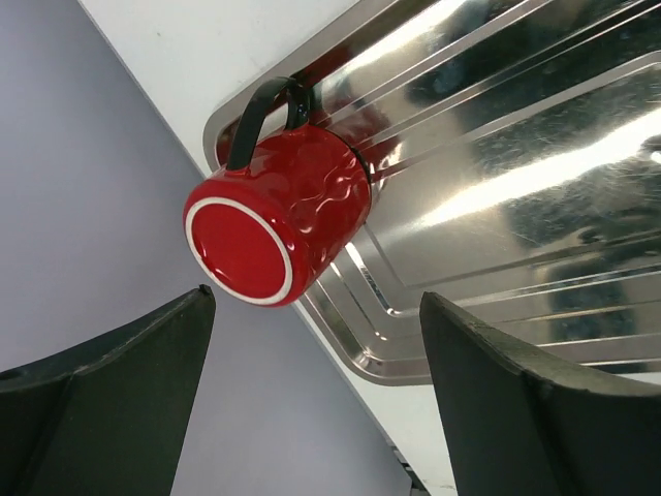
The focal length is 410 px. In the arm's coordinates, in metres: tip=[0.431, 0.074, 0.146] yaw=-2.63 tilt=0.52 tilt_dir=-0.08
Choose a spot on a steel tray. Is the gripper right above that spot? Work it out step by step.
Steel tray: pixel (516, 155)
Going straight down, the gripper lands at: (414, 172)
Offset right in the picture ≈ 0.053 m
Offset up in the picture ≈ 0.021 m
Picture right, in the arm's axes = (cos(yaw), sin(yaw)) = (cos(-2.63), sin(-2.63)) = (-0.872, -0.490)
Picture up, in the arm's axes = (-sin(yaw), cos(yaw)) = (0.490, -0.872)
Move = offset right · picture right + offset up · picture up = 0.053 · (-0.872, -0.490) + 0.021 · (0.490, -0.872) = (-0.036, -0.044) m
Target = tip + move = (0.431, 0.074) + (-0.036, -0.044) = (0.395, 0.030) m
Distance to move = √((-0.036)² + (-0.044)²) = 0.057 m
Lined up (within 0.02 m)? 0.057 ≥ 0.02, so no
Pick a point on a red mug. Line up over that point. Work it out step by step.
Red mug: pixel (279, 222)
Going straight down, the gripper lands at: (414, 172)
Offset right in the picture ≈ -0.042 m
Offset up in the picture ≈ -0.001 m
Picture right, in the arm's axes = (cos(yaw), sin(yaw)) = (cos(-2.63), sin(-2.63)) = (-0.872, -0.490)
Picture up, in the arm's axes = (-sin(yaw), cos(yaw)) = (0.490, -0.872)
Move = offset right · picture right + offset up · picture up = -0.042 · (-0.872, -0.490) + (-0.001) · (0.490, -0.872) = (0.036, 0.021) m
Target = tip + move = (0.431, 0.074) + (0.036, 0.021) = (0.467, 0.095) m
Distance to move = √(0.036² + 0.021²) = 0.042 m
Lined up before the move (within 0.02 m)? 0.042 ≥ 0.02, so no
